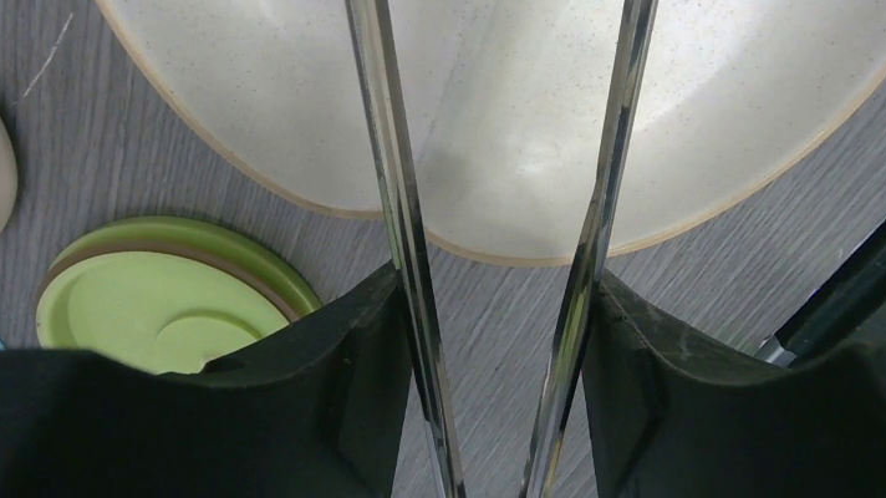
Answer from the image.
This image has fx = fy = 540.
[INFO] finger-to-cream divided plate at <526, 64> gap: 5.6 cm
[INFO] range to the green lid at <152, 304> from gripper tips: 15.1 cm
